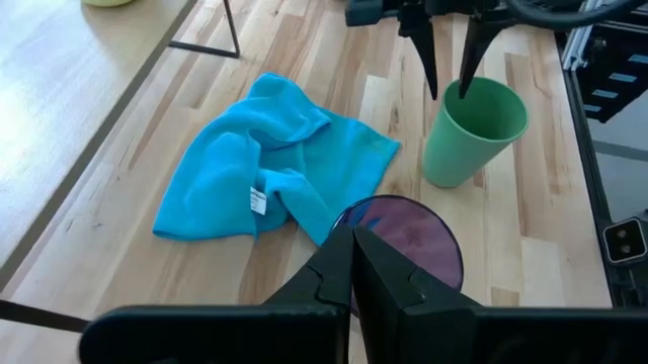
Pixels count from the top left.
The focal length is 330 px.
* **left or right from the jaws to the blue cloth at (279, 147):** left
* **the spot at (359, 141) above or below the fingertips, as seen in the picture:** above
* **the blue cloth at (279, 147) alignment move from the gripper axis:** 69 mm left, then 40 mm down
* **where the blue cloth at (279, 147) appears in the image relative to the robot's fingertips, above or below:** above
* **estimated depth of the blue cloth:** 410 mm
